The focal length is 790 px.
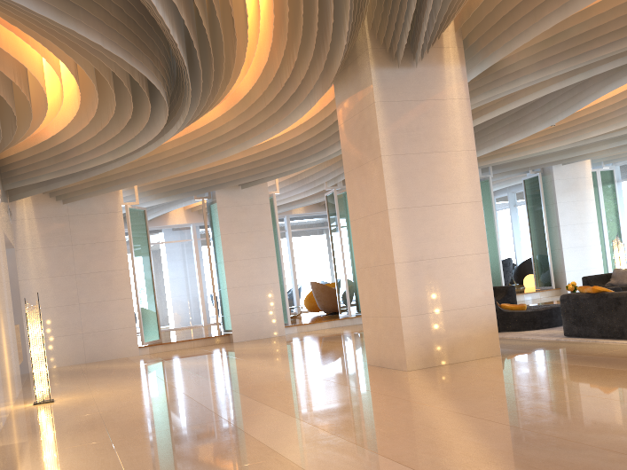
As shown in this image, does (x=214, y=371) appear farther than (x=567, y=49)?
Yes

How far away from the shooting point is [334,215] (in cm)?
1974

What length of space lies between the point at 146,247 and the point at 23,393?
6920 mm

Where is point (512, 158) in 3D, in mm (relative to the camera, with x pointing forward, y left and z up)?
(18516, -4696, 1809)

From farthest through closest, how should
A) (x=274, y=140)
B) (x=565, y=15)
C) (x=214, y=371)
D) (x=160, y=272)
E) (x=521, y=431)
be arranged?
(x=160, y=272)
(x=274, y=140)
(x=214, y=371)
(x=565, y=15)
(x=521, y=431)

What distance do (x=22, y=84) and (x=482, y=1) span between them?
5.50 meters

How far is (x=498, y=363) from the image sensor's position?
866 centimetres

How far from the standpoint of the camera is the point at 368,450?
5111 mm

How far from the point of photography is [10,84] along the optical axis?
33.4 ft

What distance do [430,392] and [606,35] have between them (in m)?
5.12

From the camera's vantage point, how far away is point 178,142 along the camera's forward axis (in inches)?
554

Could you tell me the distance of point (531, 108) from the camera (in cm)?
1419

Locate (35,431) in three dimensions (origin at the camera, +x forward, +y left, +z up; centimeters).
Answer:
(789, 277, -196)

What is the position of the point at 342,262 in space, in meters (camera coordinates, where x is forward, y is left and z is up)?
(19.35, -0.72, -0.67)

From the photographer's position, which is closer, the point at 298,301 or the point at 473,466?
the point at 473,466

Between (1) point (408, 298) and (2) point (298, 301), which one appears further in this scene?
(2) point (298, 301)

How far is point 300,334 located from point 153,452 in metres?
12.1

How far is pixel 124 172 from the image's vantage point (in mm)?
15756

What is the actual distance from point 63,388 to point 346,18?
7464 mm

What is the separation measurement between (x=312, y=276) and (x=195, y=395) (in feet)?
58.3

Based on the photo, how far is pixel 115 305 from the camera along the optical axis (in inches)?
693

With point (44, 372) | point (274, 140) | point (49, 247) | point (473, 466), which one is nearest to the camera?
point (473, 466)

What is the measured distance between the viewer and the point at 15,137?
40.7ft
